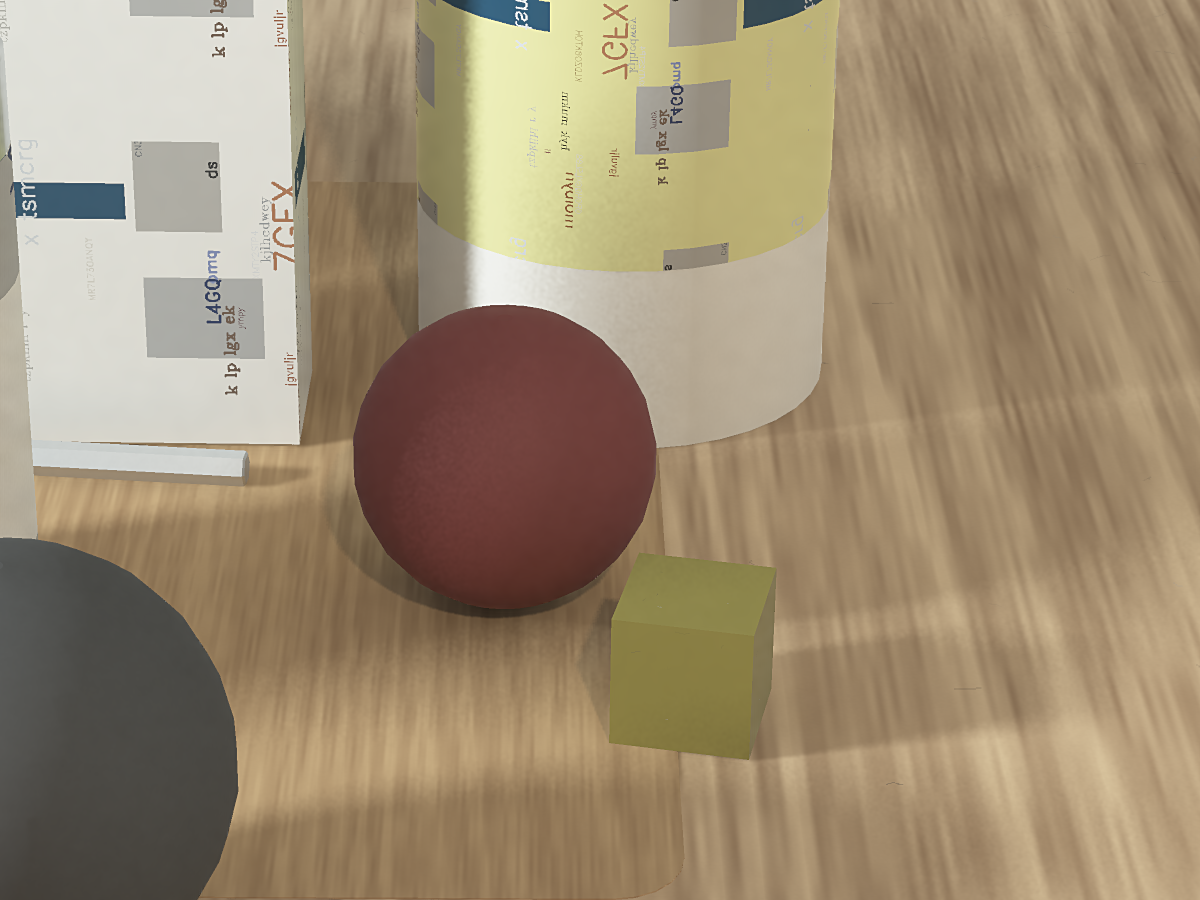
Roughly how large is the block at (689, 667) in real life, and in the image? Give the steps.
True size ≈ 3.5 cm
Opposite edges: (680, 751), (701, 559)
Apparent size = √((701 − 680)² + (751 − 559)²) = 193 px
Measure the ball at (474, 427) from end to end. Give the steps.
True size ≈ 5.6 cm
Opposite edges: (397, 350), (611, 563)
Apparent size = √((611 − 397)² + (563 − 350)²) = 302 px
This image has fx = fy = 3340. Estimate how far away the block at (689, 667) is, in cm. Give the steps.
Distance from the camera = focal length × true size ÷ apparent size = 3340 × 3.5 ÷ 193 = 60.6 cm
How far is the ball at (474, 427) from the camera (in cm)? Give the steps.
Distance from the camera = focal length × true size ÷ apparent size = 3340 × 5.6 ÷ 302 = 61.9 cm
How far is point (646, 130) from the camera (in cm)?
66.0
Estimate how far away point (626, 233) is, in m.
0.670
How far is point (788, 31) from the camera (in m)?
0.665
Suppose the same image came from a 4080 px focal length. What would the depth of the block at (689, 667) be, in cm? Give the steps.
Distance from the camera = focal length × true size ÷ apparent size = 4080 × 3.5 ÷ 193 = 74.0 cm
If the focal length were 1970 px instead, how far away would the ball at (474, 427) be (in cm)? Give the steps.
Distance from the camera = focal length × true size ÷ apparent size = 1970 × 5.6 ÷ 302 = 36.5 cm
